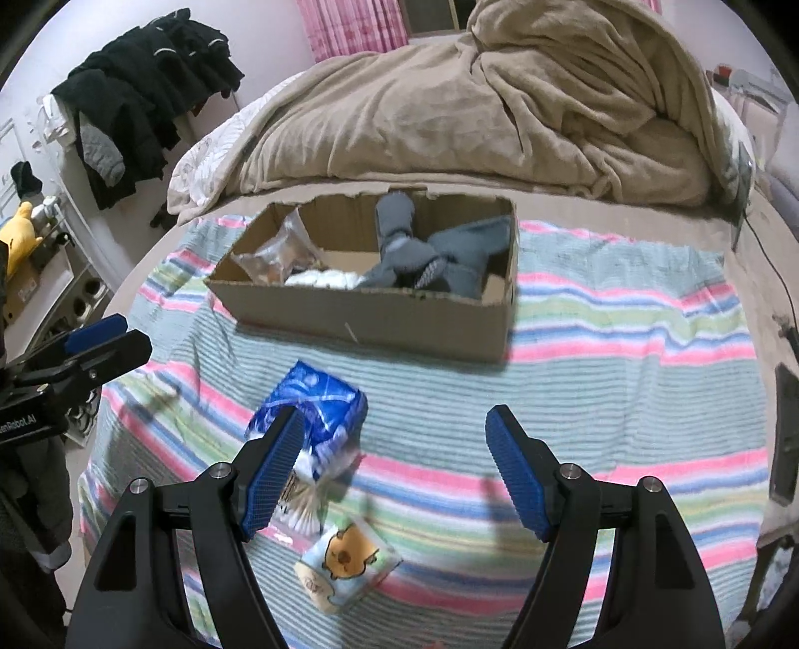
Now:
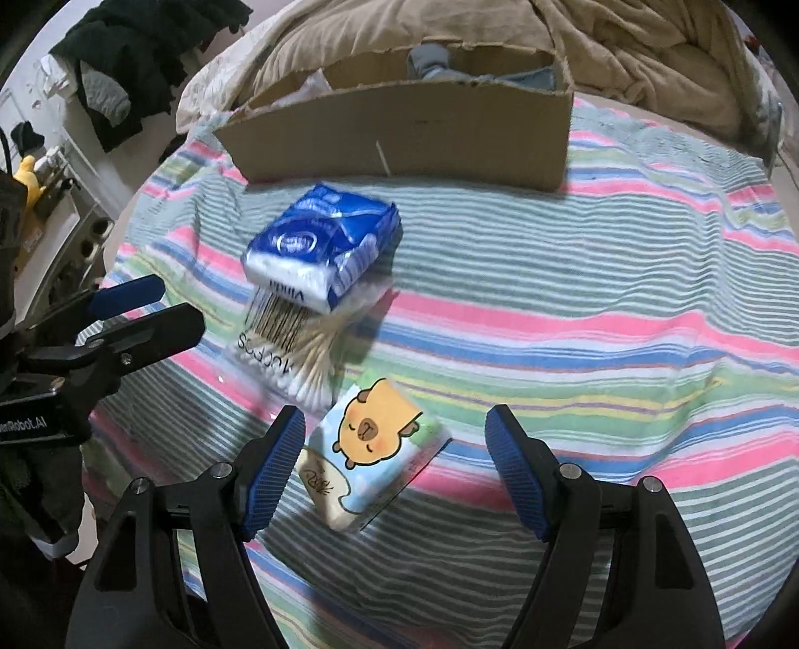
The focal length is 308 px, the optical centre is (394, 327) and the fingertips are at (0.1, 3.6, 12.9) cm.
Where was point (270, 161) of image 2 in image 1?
[256, 314]
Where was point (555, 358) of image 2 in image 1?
[479, 509]
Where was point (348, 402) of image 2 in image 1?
[331, 537]
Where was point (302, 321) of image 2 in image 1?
[295, 482]
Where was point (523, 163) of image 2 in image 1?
[467, 348]
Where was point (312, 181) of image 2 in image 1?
[293, 341]
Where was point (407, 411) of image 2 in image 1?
[370, 547]
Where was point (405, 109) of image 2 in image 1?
[367, 308]
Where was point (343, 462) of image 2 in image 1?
[329, 575]
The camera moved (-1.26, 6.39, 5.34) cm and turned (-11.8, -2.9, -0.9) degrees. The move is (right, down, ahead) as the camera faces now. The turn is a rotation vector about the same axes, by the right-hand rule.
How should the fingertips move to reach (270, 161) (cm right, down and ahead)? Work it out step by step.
Match in image 1: (256, 314)
Lens distortion: too large to triangulate
Depth ≈ 20.2 cm
Right of the camera ≈ -9.7 cm
Down from the camera ≈ -13.1 cm
Offset = (right, down, depth) - fingertips = (-9.7, -13.1, 20.2) - (0.1, 3.6, 12.9) = (-9.8, -16.7, 7.3) cm
Between the fingers? no
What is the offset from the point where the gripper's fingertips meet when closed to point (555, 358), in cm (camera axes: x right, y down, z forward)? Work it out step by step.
Match in image 1: (479, 509)
Lens distortion: too large to triangulate
Depth ≈ 12.0 cm
Right of the camera ≈ 7.0 cm
Down from the camera ≈ 1.3 cm
Offset = (right, down, depth) - fingertips = (7.0, 1.3, 12.0) - (0.1, 3.6, 12.9) = (6.9, -2.3, -0.9) cm
Between the fingers? no
